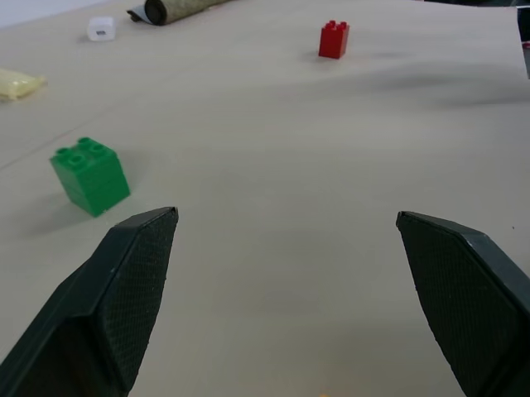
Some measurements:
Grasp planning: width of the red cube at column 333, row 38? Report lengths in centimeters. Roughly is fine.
3 cm
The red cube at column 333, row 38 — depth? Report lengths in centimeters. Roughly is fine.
43 cm
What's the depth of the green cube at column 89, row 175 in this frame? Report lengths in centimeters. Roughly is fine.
21 cm
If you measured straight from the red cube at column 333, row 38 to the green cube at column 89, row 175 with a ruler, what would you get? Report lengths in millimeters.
359 mm
